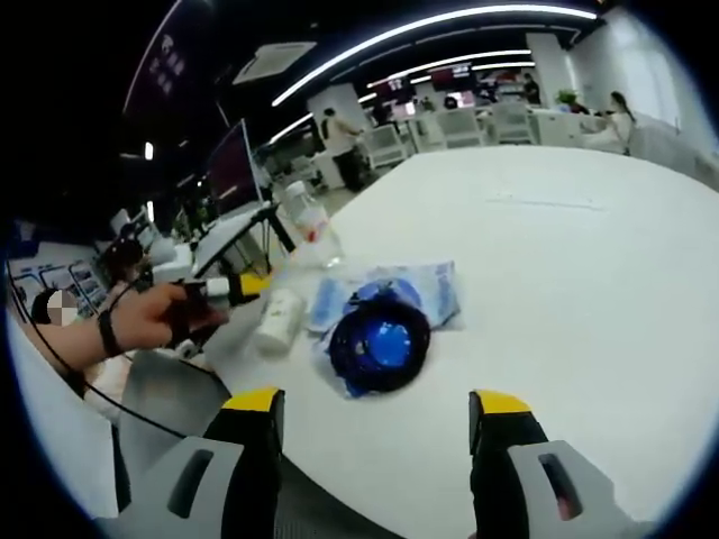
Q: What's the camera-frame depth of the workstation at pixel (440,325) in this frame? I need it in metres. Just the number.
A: 0.273
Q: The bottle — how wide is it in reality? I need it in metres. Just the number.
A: 0.056
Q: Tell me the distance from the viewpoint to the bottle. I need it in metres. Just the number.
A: 0.411
